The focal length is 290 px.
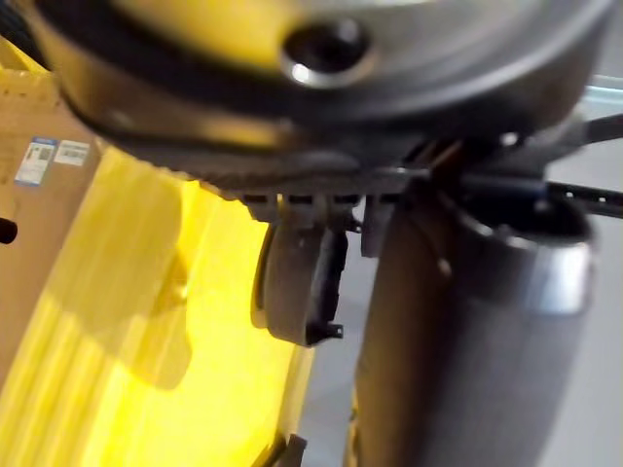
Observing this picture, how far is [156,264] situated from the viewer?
0.356 feet

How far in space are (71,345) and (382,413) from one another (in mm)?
102

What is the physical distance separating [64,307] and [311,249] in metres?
0.113

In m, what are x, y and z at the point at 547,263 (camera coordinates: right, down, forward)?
(0.031, 0.002, 0.041)

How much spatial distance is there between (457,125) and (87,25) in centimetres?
6.0

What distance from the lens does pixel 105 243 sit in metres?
0.099

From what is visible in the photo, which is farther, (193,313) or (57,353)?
(193,313)

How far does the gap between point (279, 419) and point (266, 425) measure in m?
0.043

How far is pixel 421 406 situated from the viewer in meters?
0.052

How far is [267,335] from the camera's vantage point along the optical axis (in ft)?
0.830

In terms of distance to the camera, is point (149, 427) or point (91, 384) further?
point (149, 427)

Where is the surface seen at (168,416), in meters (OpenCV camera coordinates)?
(-0.074, 0.077, 0.136)

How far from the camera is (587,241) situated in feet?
0.146

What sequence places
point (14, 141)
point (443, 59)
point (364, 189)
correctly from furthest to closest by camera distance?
point (14, 141), point (364, 189), point (443, 59)

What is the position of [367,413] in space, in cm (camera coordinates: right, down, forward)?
(0.9, 3.6, 6.6)

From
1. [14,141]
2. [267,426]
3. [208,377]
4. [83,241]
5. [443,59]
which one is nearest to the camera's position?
[443,59]

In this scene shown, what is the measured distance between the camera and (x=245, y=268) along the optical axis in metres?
0.178

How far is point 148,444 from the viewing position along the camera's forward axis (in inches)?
4.91

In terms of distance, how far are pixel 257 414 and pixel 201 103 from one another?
11.37 inches

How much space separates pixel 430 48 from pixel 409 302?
41 millimetres

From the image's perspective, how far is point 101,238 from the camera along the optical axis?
99mm

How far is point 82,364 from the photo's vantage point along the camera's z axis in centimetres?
9.5

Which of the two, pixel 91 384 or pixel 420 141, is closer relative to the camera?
pixel 420 141
